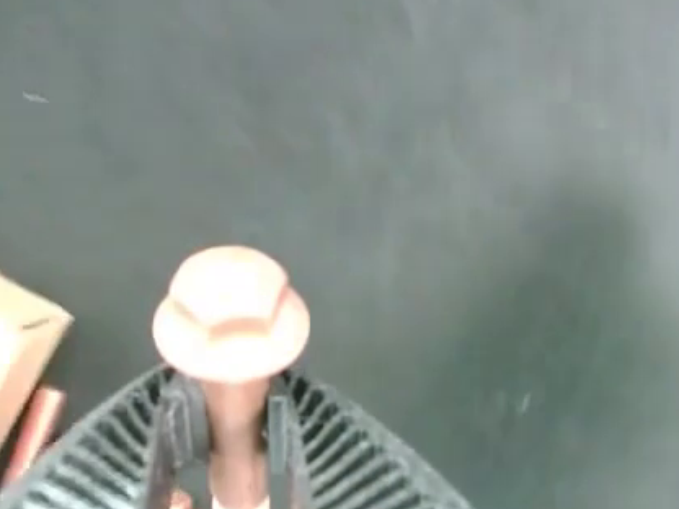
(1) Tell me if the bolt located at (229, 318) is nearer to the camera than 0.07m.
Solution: Nope
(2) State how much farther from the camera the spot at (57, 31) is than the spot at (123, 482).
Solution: 0.175m
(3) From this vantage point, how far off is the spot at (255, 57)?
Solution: 0.265m
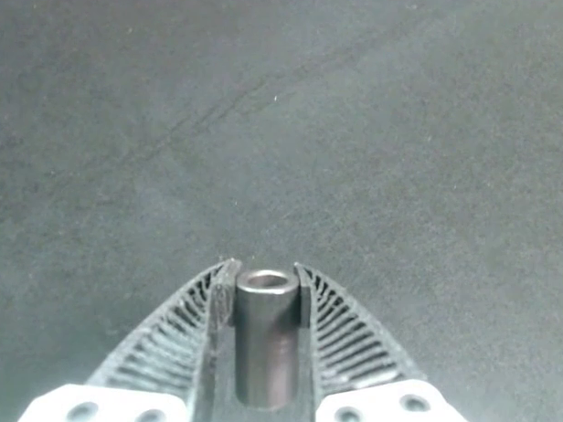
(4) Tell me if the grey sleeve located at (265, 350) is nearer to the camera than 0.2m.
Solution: Yep
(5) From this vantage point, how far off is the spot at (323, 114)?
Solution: 0.252m
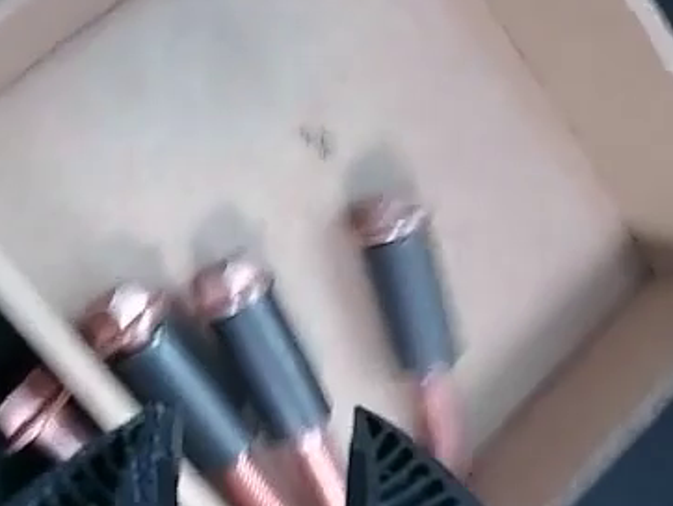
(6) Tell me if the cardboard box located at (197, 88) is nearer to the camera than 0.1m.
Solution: Nope
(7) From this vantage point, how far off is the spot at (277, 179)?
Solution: 0.216m
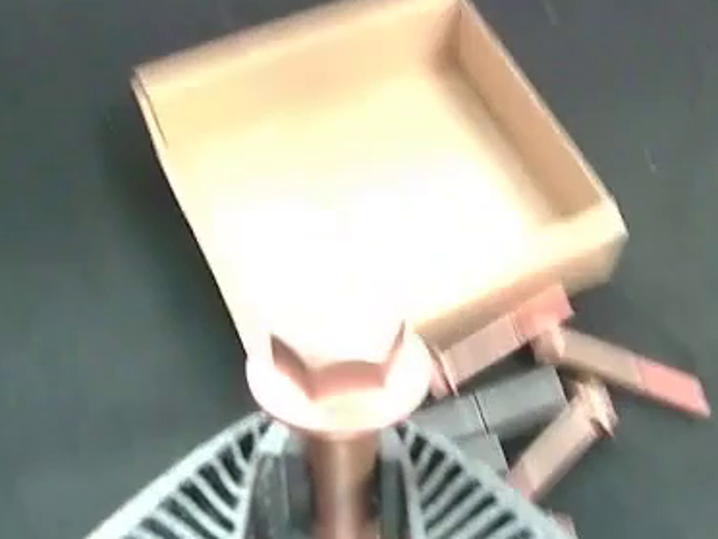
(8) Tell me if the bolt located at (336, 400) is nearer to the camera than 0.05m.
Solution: Nope
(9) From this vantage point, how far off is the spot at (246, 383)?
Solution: 0.403m
